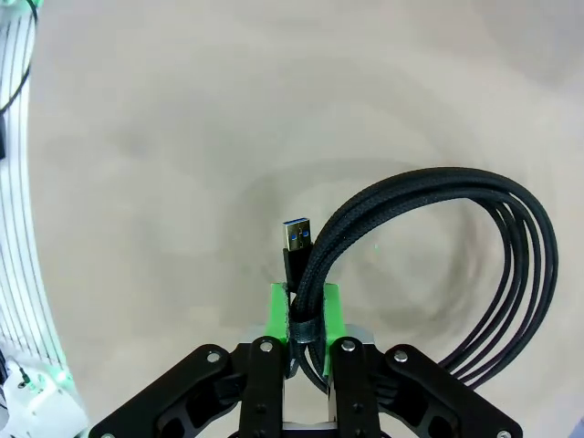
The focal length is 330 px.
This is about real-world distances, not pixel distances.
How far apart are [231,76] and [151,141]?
62 mm

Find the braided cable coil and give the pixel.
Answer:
(455, 229)

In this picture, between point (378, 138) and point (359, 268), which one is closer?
point (378, 138)

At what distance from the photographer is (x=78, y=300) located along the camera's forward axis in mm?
224

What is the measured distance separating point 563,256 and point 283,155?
0.21m

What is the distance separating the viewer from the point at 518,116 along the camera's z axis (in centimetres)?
15.8

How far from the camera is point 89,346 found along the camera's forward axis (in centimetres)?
23.8

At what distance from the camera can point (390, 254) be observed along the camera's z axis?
19.0 cm

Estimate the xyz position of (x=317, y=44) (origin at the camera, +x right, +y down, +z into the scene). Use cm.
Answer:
(1.3, -9.9, 16.0)

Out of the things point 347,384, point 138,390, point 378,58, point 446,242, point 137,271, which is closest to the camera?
point 347,384

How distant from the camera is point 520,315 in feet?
0.63

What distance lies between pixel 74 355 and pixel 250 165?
24.6 cm

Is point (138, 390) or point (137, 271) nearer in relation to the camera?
point (137, 271)

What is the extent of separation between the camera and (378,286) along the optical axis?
196mm

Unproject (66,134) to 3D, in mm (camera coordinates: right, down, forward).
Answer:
(-157, -64, 186)

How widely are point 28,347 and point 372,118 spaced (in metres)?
0.69

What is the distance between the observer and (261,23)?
15.9 centimetres

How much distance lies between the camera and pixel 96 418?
0.27 metres
